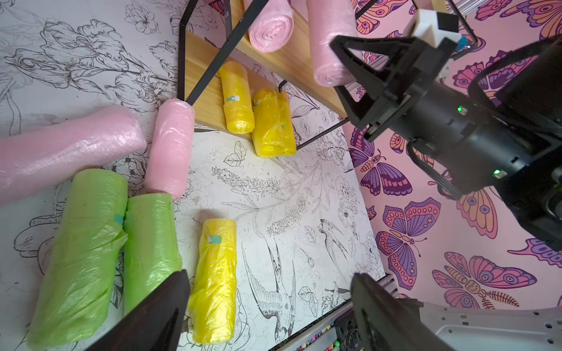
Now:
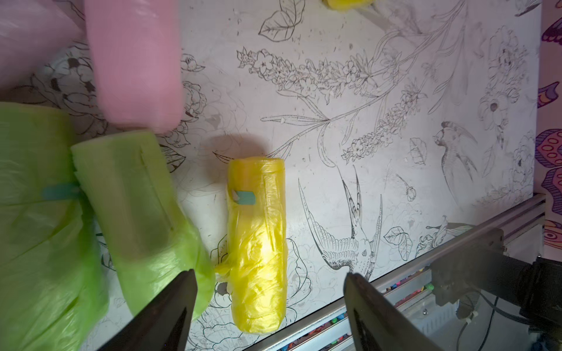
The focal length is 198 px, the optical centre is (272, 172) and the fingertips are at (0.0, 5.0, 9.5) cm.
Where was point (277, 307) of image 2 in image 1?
[230, 320]
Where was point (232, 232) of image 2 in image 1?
[203, 265]
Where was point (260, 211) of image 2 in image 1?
[223, 248]
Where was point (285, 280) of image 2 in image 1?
[235, 305]
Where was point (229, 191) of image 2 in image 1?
[204, 237]
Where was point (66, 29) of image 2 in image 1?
[142, 146]
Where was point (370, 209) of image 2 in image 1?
[287, 270]
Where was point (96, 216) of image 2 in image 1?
[132, 238]
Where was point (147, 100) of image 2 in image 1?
[173, 181]
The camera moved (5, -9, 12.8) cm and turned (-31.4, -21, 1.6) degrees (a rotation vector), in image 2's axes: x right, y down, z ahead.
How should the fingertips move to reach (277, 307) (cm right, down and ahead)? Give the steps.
Same point in image 1: (230, 320)
Lens distortion: small
With the camera's turn undone = (230, 320) rotated by (31.4, 21, -1.6) degrees = (308, 190)
Disparity in y = 190 - 307 = -117 px
Pixels from centre = 190 - 172 = 18 px
Depth = (focal length * move down - pixels from centre * move ahead) / disparity = (198 * (-9) - 18 * 12.8) / (-117) = (-1782 - 230.4) / (-117) = -2012.4 / (-117) = 17.2 cm
Right of the camera ≈ 0.5 cm
Down from the camera ≈ 11.1 cm
Offset = (right, down, depth) - fingertips = (0.5, 11.1, 17.2) - (0.0, 5.0, 9.5) = (0.5, 6.1, 7.7) cm
Would closing now pinch that exact spot? no
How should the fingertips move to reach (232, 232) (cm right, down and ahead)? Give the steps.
Same point in image 1: (203, 265)
Lens distortion: small
With the camera's turn undone = (203, 265) rotated by (31.4, 21, -1.6) degrees = (283, 148)
Disparity in y = 148 - 232 = -84 px
Pixels from centre = 148 - 172 = -24 px
Depth = (focal length * move down - pixels from centre * move ahead) / disparity = (198 * (-9) - (-24) * 12.8) / (-84) = (-1782 - (-307.2)) / (-84) = -1474.8 / (-84) = 17.6 cm
Right of the camera ≈ -3.5 cm
Down from the camera ≈ 5.0 cm
Offset = (right, down, depth) - fingertips = (-3.5, 5.0, 17.6) - (0.0, 5.0, 9.5) = (-3.5, 0.0, 8.1) cm
Would closing now pinch that exact spot? no
